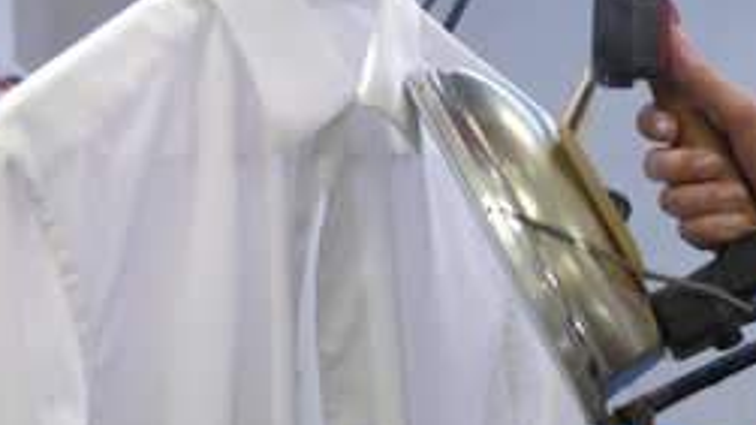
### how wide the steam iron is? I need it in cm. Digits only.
13

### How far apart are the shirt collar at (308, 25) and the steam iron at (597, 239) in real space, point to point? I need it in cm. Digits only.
23

